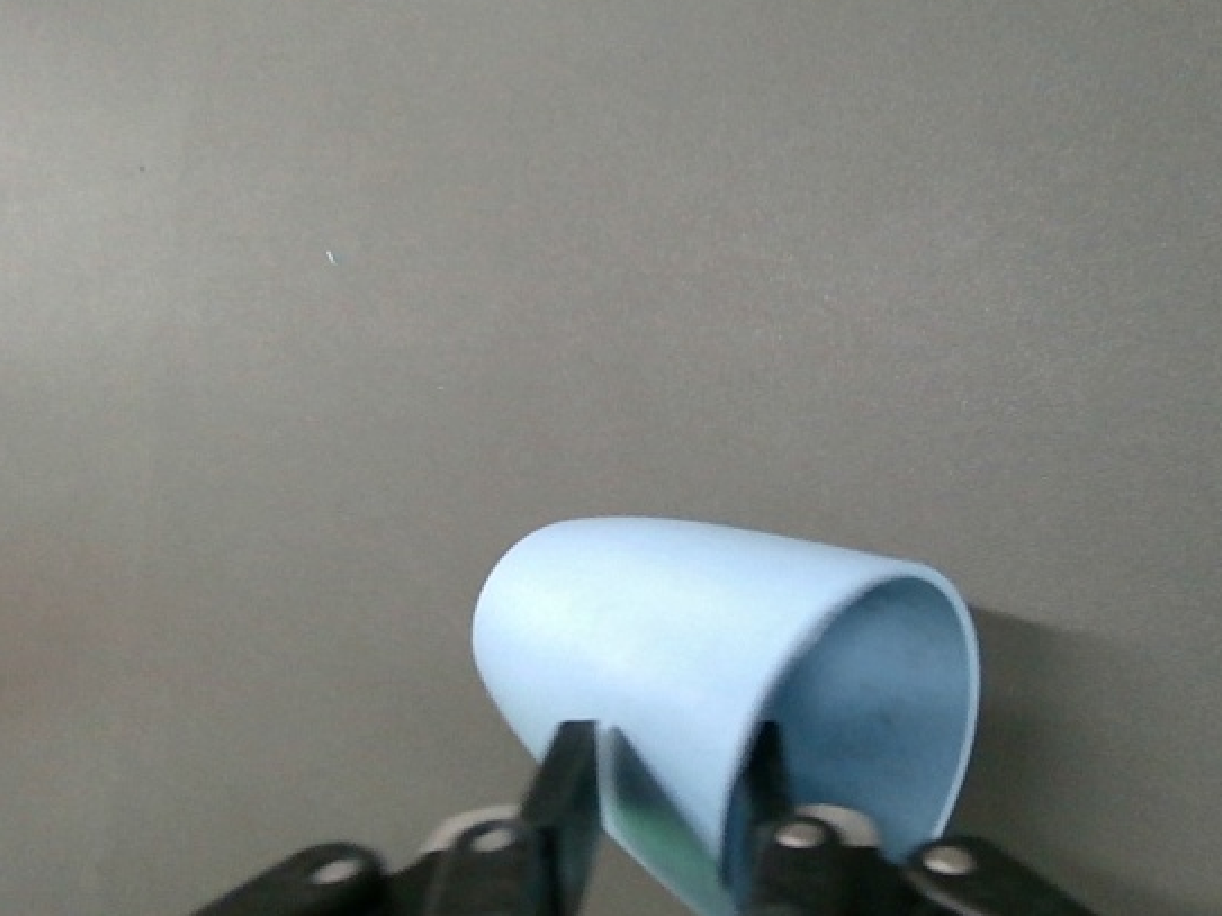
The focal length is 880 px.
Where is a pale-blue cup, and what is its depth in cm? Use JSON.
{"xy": [678, 633], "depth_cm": 15.6}
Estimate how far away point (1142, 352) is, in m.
0.186
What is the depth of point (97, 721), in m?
0.436
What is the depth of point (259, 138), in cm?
39.0
